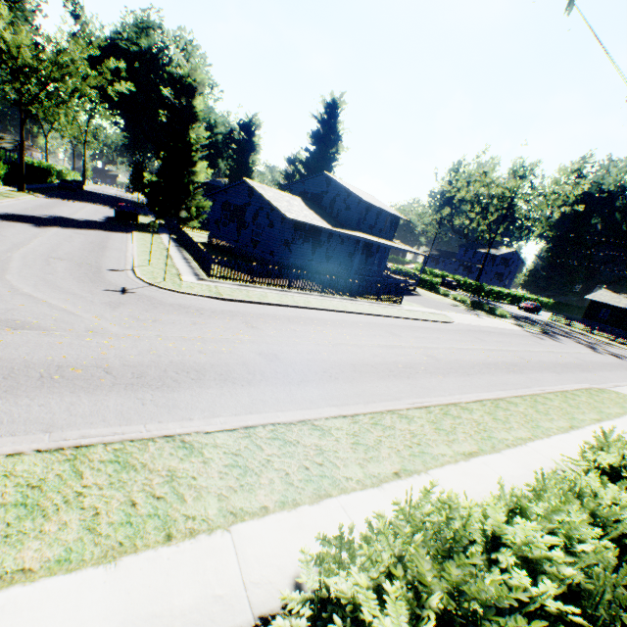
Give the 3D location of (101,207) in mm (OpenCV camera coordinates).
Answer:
(-26513, -13287, 39188)

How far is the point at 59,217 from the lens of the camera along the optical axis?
24.1 meters

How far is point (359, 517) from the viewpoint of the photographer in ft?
15.9

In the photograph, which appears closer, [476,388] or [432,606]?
[432,606]

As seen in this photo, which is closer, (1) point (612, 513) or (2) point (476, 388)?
(1) point (612, 513)

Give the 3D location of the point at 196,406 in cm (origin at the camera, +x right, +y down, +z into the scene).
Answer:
(-247, 195, 660)

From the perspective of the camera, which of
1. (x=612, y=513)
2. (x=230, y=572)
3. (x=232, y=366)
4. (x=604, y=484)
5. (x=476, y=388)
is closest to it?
(x=230, y=572)

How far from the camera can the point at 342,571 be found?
3.41 metres

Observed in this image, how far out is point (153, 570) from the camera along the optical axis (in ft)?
11.4

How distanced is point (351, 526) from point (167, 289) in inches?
490

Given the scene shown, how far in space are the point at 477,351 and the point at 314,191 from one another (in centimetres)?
2623

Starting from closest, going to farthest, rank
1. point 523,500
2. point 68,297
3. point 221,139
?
point 523,500, point 68,297, point 221,139

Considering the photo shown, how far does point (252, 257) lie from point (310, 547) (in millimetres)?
28237

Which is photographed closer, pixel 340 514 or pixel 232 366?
pixel 340 514

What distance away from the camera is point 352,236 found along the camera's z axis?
89.2 ft

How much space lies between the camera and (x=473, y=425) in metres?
8.63

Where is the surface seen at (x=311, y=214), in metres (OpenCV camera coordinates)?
(-0.23, -9.40, 29.62)

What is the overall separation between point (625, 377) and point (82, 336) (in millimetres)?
29190

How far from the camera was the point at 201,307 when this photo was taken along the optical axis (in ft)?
41.4

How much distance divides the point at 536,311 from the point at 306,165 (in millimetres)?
44461

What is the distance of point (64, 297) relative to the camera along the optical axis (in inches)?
399

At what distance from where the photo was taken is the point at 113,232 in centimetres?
2398

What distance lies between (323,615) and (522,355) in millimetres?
20681
